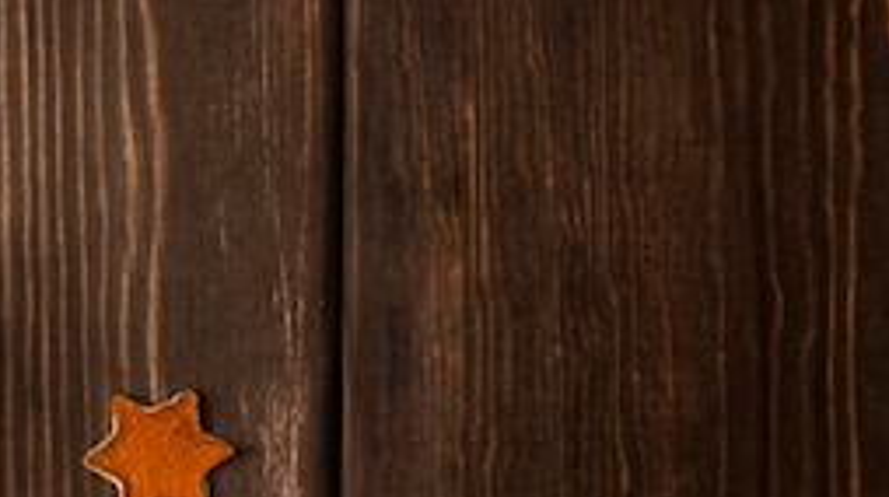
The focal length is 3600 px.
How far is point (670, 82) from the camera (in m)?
0.778
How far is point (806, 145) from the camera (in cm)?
77.6
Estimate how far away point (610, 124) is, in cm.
77.9
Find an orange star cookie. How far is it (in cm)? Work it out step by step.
Position in the image: (159, 456)
Endpoints: (96, 446), (229, 460)
Apparent size = sqrt((229 - 96)^2 + (460 - 446)^2) = 134 px
True size: about 2.9 cm
Depth = focal length * true size / apparent size = 3600 * 2.9 / 134 = 77.9 cm
